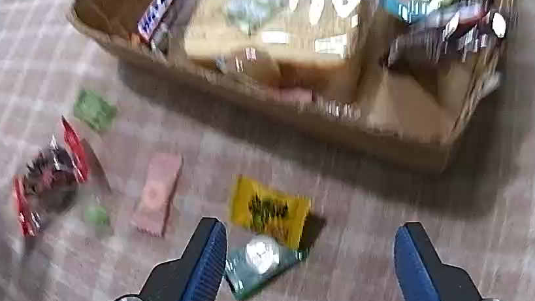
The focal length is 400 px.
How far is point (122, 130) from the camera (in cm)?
26.2
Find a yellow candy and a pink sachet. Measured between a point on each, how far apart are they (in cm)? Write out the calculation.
Yellow candy: at (259, 208), depth ≈ 20.5 cm
Pink sachet: at (164, 166), depth ≈ 24.0 cm
Gap across the image ≈ 6.6 cm
Depth gap = 24.0 - 20.5 = 3.5 cm
Straight-line distance = sqrt(gap across the image^2 + depth gap^2) = sqrt(6.6^2 + 3.5^2) = 7.5 cm
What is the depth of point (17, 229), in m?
0.256
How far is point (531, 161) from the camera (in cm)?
18.8
